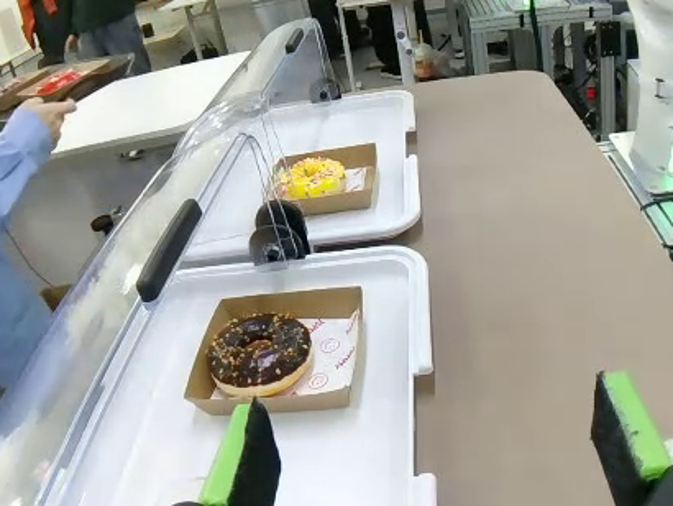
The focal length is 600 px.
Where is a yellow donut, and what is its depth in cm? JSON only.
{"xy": [315, 176], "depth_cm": 75.5}
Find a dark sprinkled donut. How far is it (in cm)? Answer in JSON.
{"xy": [256, 349], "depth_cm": 49.7}
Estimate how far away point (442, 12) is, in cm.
309.9
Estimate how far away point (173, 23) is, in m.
3.95
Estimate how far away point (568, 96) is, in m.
2.90
